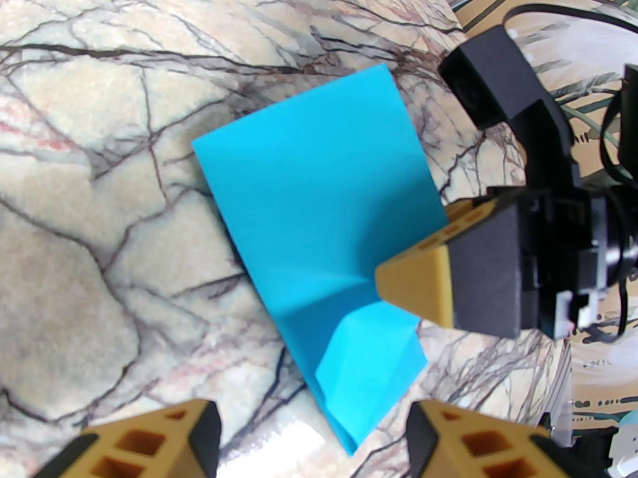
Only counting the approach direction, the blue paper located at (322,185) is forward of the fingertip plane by 3.7 in.
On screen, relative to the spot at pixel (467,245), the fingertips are lower.
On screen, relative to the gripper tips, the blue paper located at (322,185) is higher.
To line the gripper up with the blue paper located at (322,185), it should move 0.5 in to the right and 1.1 in up.
